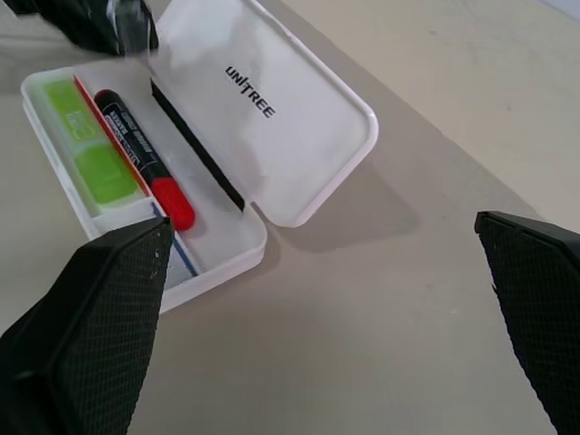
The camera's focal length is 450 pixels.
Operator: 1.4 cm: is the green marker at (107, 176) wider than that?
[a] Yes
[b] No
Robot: a
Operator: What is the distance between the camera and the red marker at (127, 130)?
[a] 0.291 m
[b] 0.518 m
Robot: a
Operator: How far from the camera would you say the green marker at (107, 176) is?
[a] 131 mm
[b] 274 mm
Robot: b
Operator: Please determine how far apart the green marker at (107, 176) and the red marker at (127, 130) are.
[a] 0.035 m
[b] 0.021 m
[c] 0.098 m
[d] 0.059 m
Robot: a
